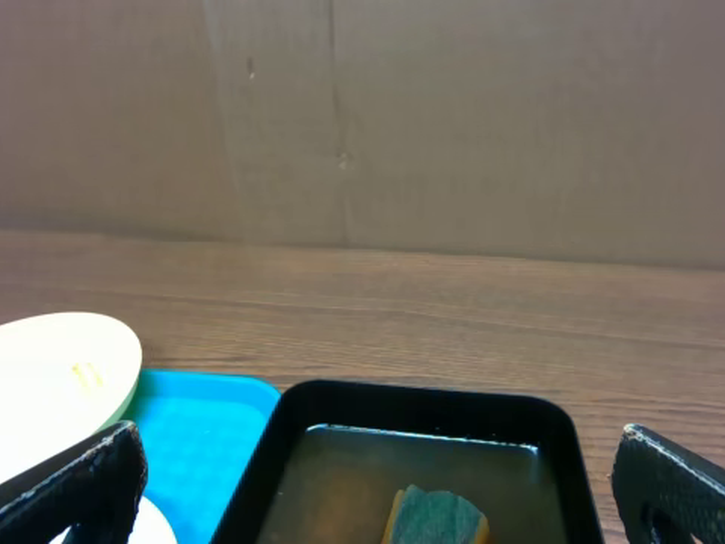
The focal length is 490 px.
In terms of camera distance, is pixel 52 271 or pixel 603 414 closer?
pixel 603 414

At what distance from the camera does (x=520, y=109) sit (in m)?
0.52

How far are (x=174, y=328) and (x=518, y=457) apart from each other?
33.6cm

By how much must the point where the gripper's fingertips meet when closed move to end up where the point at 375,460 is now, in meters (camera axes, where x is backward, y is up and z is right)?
(-0.229, -0.090, 0.006)

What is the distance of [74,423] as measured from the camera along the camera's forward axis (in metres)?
0.36

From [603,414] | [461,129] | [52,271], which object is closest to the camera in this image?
[603,414]

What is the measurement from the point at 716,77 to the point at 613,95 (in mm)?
92

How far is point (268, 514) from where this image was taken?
0.955ft

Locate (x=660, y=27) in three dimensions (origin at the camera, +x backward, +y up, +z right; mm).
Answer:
(-454, 233, 285)

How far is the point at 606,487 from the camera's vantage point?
0.968 feet

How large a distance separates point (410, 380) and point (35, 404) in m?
0.29

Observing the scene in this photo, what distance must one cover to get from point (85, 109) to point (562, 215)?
2.026 feet

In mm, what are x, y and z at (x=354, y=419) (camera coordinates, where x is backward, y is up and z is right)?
(-347, -104, -5)

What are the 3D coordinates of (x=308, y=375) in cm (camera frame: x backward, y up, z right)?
(-40.6, -8.5, -4.4)

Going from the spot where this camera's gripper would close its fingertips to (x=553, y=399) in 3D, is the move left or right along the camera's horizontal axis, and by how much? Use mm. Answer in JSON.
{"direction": "right", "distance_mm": 142}

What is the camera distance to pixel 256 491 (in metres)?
0.28

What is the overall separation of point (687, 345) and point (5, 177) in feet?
2.94

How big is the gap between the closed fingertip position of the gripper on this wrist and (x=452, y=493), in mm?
234

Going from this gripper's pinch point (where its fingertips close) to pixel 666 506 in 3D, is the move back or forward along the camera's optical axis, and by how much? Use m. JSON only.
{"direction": "back", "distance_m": 0.018}

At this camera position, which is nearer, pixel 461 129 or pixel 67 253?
pixel 461 129

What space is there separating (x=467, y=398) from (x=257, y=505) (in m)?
0.14

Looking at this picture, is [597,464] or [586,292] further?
[586,292]

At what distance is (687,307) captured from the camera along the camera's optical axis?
47.3 centimetres

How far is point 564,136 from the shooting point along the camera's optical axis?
0.52 metres

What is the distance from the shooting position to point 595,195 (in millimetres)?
542

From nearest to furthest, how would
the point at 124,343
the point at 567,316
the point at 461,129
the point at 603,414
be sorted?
the point at 603,414
the point at 124,343
the point at 567,316
the point at 461,129

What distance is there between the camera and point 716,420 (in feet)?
1.11
